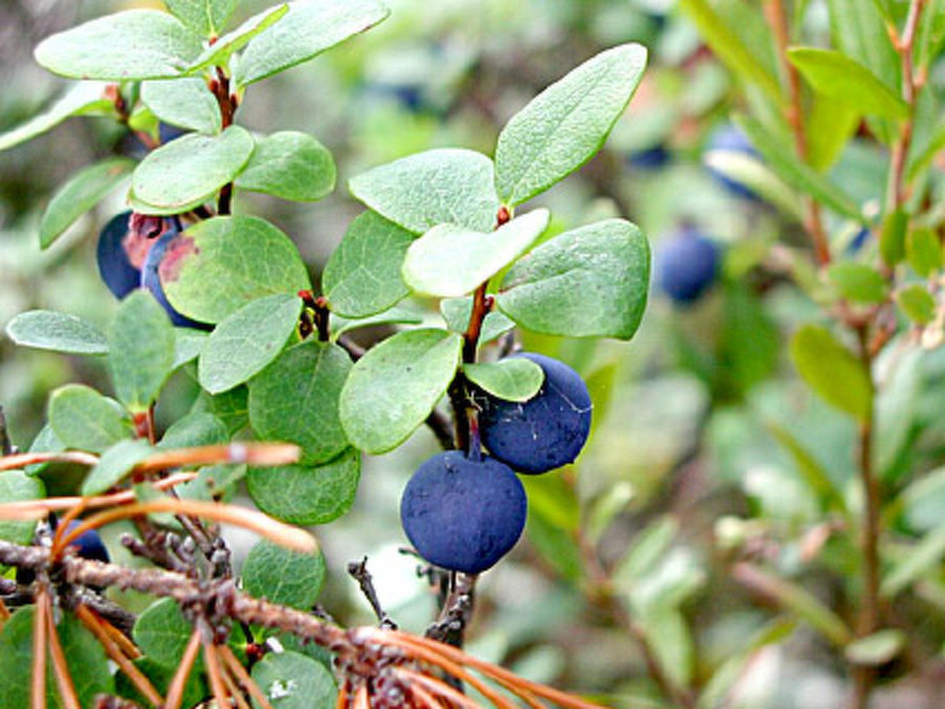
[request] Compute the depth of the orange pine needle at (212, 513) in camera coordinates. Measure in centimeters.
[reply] 11.0 cm.
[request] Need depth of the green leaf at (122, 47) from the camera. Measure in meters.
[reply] 0.128 m.
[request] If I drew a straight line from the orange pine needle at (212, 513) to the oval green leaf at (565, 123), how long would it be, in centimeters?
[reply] 3.8 cm.
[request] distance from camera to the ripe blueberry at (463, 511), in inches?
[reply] 4.9 in.
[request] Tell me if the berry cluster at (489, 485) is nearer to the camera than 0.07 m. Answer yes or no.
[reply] No.
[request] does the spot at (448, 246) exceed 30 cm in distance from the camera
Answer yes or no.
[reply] No.
